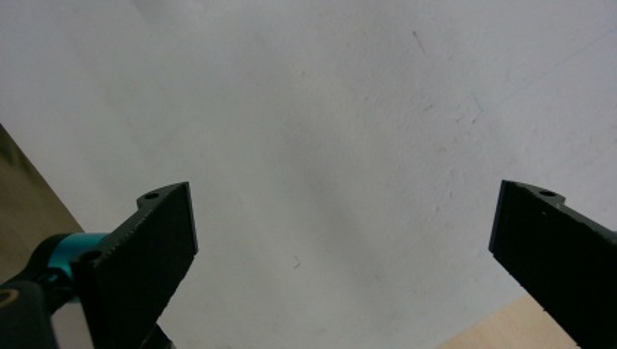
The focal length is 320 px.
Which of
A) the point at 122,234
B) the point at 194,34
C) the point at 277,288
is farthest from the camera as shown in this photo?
the point at 277,288

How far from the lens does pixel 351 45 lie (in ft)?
0.62

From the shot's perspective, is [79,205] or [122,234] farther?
[79,205]

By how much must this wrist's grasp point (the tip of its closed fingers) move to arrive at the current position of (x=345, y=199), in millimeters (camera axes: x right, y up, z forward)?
(15, -10, 87)

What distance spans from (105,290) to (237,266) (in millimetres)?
148

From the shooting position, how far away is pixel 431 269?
0.21 m

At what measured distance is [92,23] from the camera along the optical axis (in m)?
0.18

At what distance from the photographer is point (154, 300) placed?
7.7cm

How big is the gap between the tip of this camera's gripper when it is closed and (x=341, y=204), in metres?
0.09

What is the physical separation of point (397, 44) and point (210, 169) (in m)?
0.14

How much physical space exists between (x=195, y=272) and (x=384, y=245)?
0.12 meters

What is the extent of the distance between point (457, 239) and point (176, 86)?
7.88 inches

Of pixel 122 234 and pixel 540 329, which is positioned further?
pixel 540 329

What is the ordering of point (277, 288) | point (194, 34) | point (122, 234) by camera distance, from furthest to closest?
1. point (277, 288)
2. point (194, 34)
3. point (122, 234)

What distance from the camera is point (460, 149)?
198mm

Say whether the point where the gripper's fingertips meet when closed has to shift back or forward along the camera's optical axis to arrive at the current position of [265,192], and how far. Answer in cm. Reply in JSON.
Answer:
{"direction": "forward", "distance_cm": 8.5}

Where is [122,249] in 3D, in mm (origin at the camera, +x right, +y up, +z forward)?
(-39, -16, 66)

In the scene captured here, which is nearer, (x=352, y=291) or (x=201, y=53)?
(x=201, y=53)

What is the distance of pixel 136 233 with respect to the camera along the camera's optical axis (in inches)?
2.78

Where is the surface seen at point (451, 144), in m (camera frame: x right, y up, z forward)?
(0.090, 0.018, 0.197)

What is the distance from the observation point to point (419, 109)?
194 mm

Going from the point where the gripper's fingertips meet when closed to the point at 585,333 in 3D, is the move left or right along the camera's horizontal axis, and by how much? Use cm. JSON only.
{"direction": "right", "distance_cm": 5.1}

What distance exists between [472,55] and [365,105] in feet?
0.23

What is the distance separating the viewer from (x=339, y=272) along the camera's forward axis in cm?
20.5

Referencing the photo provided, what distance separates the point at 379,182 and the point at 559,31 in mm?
142

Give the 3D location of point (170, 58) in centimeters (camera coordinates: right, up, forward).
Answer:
(-8.1, 6.8, 18.6)

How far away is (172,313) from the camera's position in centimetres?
20.5
